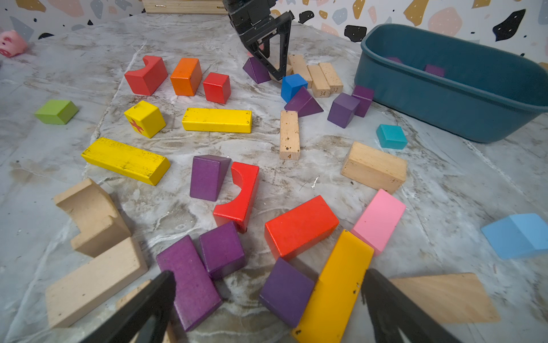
<question>Are you pointing at the purple block at (198, 300) closely enough that the miss is under 4.7 cm? (yes/no)</question>
<answer>No.</answer>
<question>Which way and how far, horizontally and vertically, to line the fingers up with the purple brick at (288, 288)? Tell me briefly.</question>
<answer>Just 1.1 cm right and 3.9 cm down.</answer>
<question>how far ahead of the gripper tips is the purple cube at (345, 105) along its axis
Tell me briefly.</question>
<answer>About 21.1 cm.</answer>
<question>Moving forward 5 cm along where it's aimed, does the hand stay short of the purple block at (198, 300)? (yes/no)</question>
<answer>No.</answer>
<question>Across and up/down, how far is the purple cube at (345, 105) from where the TCP is pointing? Tell me briefly.</question>
<answer>It needs 10.1 cm right and 4.4 cm up.</answer>
